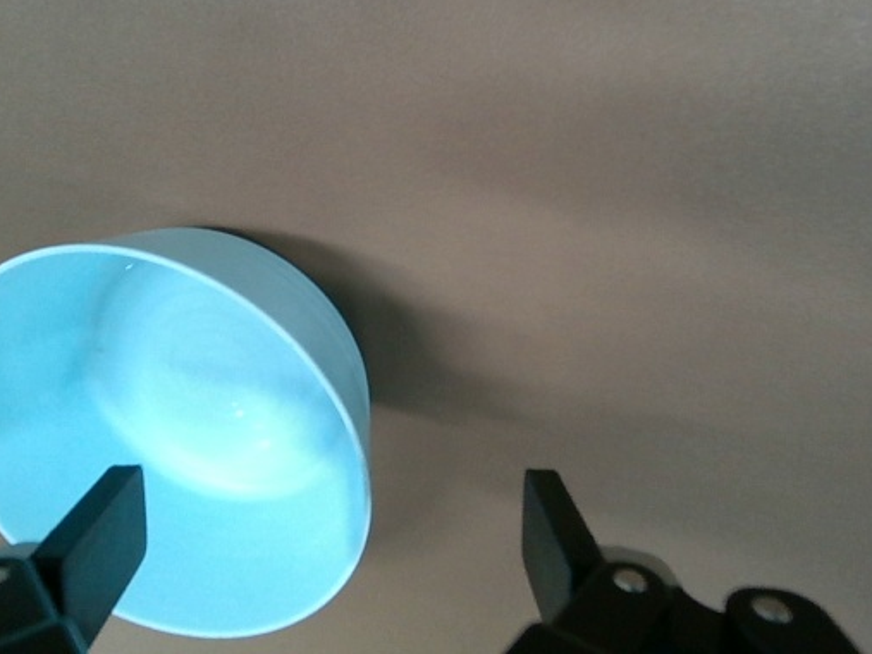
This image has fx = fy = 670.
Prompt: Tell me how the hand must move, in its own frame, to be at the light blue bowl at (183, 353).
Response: Left 50 mm, up 21 mm, forward 43 mm

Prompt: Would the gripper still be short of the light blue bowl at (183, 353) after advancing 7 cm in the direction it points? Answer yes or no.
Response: No

